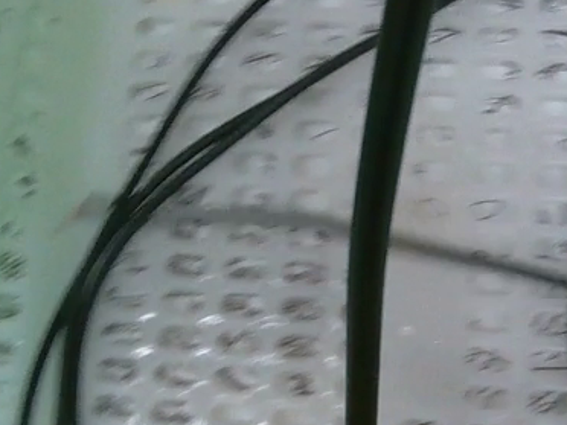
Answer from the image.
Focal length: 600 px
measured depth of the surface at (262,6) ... 17.0 centimeters.
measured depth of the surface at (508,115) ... 15.2 centimeters.
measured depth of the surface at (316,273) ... 15.3 centimeters.
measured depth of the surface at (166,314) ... 15.8 centimeters.
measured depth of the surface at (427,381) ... 14.3 centimeters.
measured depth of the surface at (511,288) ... 14.3 centimeters.
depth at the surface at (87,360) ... 15.9 centimeters.
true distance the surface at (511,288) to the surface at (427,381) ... 3.1 centimeters.
